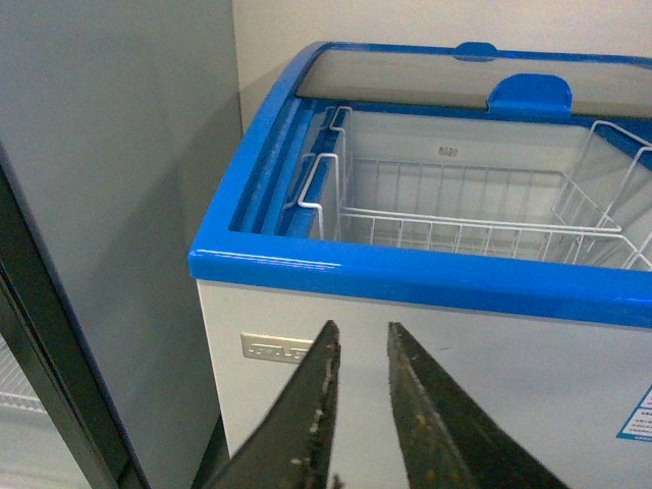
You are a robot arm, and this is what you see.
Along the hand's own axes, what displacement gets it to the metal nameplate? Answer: Move 2.2 inches left, 5.7 inches down and 5.9 inches forward.
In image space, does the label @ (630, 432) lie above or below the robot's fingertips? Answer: In the picture, the label @ (630, 432) is below the robot's fingertips.
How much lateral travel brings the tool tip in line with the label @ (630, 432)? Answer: Should be 8.8 inches right.
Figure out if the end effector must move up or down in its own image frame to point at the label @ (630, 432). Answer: Down, in the camera frame.
